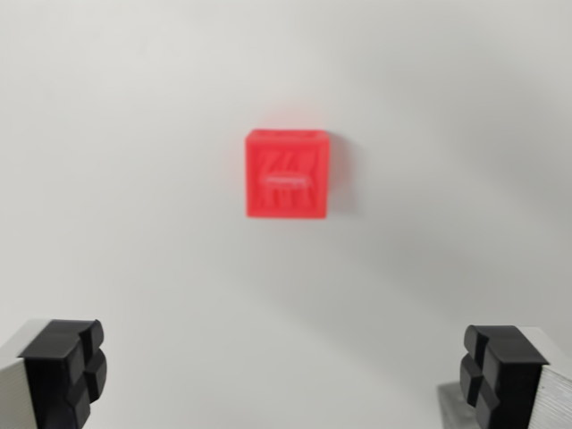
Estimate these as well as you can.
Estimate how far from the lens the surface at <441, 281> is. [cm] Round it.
about 37 centimetres

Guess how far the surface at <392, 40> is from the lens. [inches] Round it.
about 13 inches

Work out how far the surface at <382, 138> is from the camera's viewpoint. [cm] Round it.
about 34 centimetres

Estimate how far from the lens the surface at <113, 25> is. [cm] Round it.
about 32 centimetres

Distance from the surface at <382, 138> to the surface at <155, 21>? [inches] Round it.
about 7 inches

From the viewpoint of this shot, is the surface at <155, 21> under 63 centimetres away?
yes

